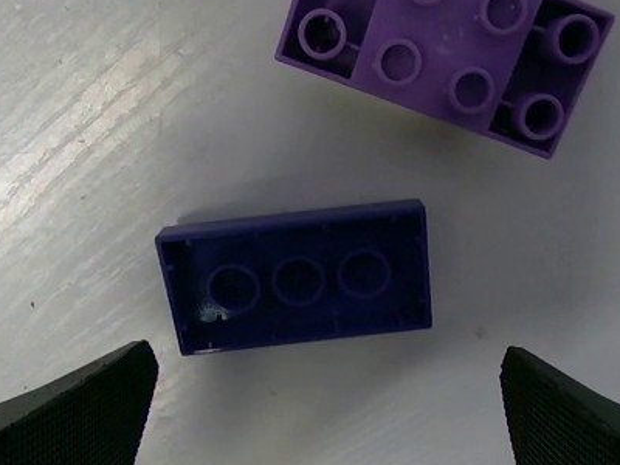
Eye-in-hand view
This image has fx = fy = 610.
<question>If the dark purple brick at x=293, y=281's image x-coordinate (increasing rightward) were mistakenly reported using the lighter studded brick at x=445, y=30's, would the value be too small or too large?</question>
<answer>too large</answer>
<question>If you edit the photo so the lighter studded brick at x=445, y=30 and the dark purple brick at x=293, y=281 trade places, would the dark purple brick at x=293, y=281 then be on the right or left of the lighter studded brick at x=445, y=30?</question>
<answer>right</answer>
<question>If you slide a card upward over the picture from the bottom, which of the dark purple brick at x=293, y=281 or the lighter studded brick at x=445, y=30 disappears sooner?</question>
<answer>the dark purple brick</answer>
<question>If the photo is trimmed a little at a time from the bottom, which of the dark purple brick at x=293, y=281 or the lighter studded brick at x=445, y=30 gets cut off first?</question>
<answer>the dark purple brick</answer>
